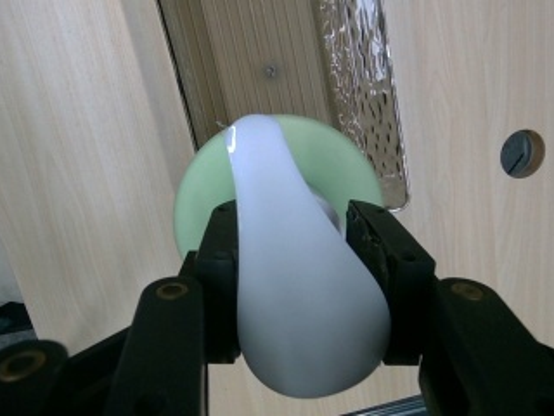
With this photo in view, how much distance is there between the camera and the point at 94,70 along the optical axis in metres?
0.319

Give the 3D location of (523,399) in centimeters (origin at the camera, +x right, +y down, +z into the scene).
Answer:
(3.2, 2.5, 5.0)

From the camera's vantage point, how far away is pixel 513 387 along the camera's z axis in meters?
0.052

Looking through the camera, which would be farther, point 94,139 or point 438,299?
point 94,139

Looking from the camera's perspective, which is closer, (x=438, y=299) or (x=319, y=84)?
(x=438, y=299)

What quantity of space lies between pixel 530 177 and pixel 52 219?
0.473 m

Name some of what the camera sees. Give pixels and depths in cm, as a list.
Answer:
- bottle (303,293): 7.5 cm

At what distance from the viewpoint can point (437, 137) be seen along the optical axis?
1.222 feet

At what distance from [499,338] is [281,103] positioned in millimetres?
308

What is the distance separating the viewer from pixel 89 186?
1.106 ft

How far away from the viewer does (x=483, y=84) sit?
369 millimetres

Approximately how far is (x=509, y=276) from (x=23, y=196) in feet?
1.620

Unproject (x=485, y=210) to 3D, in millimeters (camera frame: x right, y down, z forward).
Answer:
(215, 3, 394)

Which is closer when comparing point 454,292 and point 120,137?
point 454,292

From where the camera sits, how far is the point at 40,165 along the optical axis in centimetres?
32.8

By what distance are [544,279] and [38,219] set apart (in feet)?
1.710

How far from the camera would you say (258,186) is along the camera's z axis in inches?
3.72

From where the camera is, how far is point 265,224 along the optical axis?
0.283 feet
